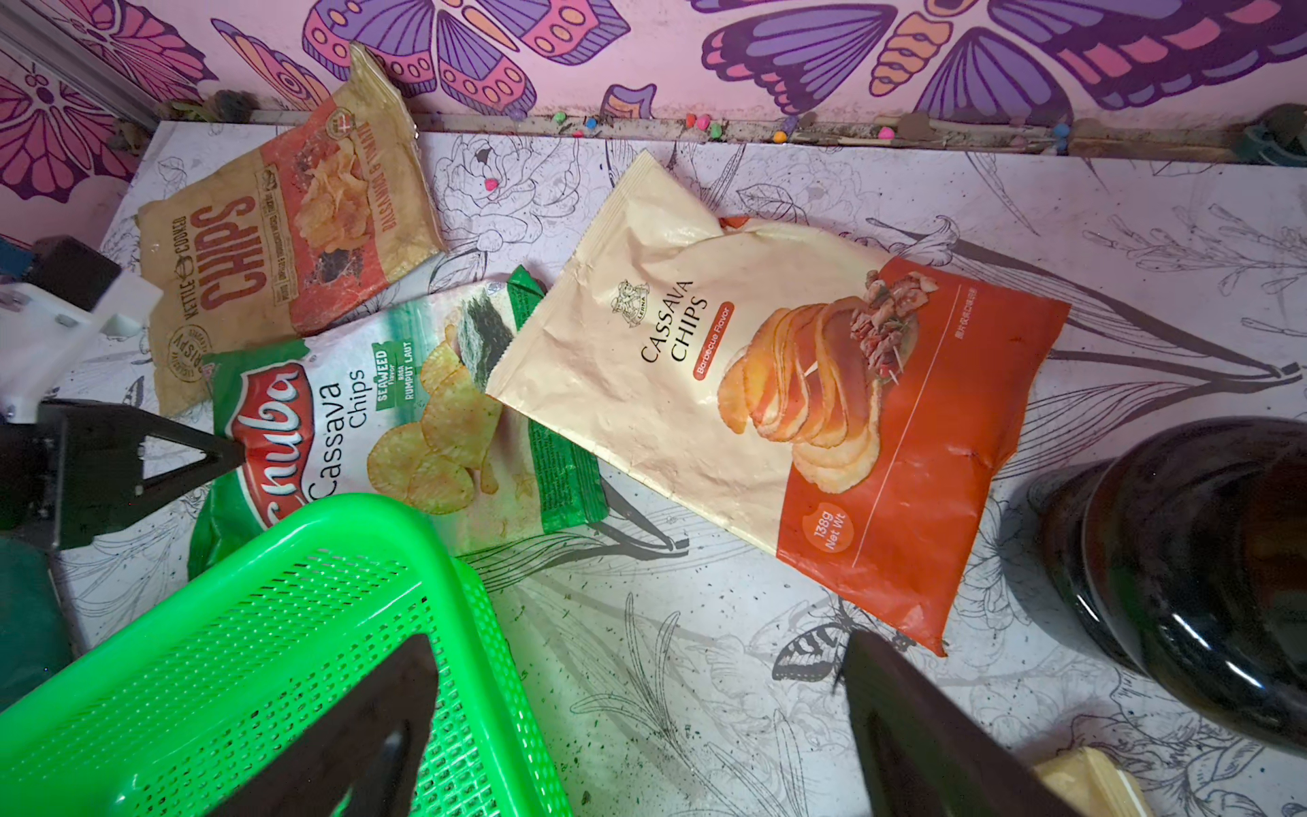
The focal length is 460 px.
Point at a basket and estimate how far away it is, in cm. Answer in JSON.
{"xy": [179, 707], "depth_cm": 28.5}
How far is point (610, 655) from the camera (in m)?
0.279
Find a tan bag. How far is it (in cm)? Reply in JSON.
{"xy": [288, 236], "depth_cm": 40.0}
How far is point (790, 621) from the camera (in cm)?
26.4
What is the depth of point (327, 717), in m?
0.072
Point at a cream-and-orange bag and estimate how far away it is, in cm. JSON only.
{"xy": [792, 376], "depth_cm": 27.8}
